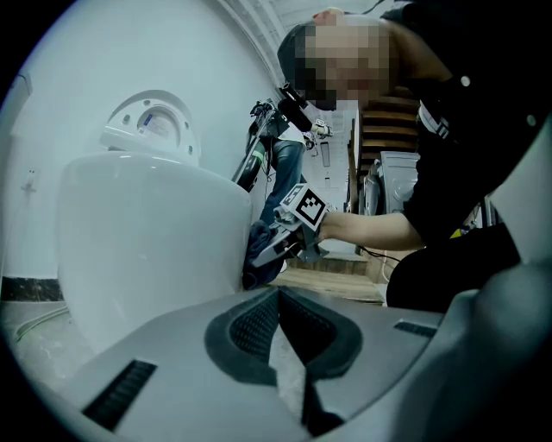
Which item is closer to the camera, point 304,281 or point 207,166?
point 304,281

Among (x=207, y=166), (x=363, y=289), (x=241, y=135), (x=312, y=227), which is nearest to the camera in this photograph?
(x=312, y=227)

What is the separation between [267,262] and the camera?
22.3 centimetres

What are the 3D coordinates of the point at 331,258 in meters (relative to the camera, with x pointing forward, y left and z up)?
(0.803, -0.364, -0.251)

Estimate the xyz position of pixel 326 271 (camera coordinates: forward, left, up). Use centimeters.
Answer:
(79.8, -33.1, -33.8)

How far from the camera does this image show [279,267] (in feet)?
0.824

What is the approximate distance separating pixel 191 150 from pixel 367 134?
2.790 m

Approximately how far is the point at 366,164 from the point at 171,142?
3.189 m

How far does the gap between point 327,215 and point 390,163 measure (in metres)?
1.180

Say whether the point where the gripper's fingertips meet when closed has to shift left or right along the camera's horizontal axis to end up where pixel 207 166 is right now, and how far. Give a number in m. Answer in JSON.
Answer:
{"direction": "left", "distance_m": 0.465}

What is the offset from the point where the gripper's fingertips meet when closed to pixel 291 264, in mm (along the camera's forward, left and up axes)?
(771, -101, -256)

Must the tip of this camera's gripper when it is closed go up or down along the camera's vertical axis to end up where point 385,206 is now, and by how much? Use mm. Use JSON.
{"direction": "up", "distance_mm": 170}

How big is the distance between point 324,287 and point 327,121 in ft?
10.039

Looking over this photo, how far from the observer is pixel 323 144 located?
9.629 feet

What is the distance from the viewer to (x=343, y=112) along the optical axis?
1.921 m

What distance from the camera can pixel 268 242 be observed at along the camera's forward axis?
0.233 meters

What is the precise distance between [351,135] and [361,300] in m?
3.334

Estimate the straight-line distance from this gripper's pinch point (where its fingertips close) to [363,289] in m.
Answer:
0.593

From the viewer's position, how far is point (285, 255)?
0.251 meters

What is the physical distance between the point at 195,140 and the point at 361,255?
1276 millimetres

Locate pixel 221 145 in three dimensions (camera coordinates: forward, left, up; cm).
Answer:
(85.7, 41.5, 56.6)

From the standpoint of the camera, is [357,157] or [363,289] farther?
[357,157]

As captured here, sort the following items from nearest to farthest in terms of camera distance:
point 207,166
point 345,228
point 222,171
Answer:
point 345,228
point 207,166
point 222,171

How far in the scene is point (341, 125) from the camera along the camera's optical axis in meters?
2.262

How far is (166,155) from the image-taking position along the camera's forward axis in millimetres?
368

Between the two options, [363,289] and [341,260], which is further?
[341,260]

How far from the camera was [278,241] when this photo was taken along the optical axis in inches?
8.78
